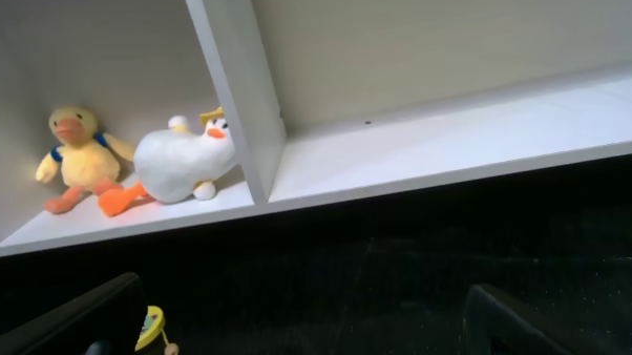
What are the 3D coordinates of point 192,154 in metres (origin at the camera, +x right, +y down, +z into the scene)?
(-0.120, -0.022, 0.332)

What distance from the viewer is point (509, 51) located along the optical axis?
44.7 cm

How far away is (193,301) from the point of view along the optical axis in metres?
0.35

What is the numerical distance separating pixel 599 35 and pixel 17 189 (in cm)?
73.5

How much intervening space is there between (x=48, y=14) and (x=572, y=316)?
23.59 inches

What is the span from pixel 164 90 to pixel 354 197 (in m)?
0.29

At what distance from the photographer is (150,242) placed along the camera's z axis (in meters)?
0.47

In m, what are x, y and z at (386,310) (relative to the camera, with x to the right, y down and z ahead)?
(0.061, 0.114, 0.296)

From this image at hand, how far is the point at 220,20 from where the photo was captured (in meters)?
0.28

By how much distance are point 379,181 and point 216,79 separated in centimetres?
16.4

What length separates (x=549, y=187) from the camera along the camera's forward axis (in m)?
0.39

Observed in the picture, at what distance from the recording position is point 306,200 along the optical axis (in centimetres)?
31.9

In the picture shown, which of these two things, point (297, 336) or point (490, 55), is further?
point (490, 55)

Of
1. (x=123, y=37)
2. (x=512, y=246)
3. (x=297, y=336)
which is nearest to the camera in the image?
(x=297, y=336)

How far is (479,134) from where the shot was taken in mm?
354

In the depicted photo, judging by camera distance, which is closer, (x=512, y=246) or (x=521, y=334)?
(x=521, y=334)

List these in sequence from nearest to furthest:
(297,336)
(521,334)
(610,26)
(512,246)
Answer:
1. (521,334)
2. (297,336)
3. (512,246)
4. (610,26)

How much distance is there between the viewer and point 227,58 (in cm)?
28.3

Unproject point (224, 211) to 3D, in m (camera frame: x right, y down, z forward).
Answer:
(-0.088, 0.033, 0.327)

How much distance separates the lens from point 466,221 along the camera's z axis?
370 millimetres

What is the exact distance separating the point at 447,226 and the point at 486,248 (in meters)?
0.05

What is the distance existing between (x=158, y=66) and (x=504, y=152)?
399mm

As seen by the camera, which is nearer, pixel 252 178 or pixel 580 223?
pixel 252 178
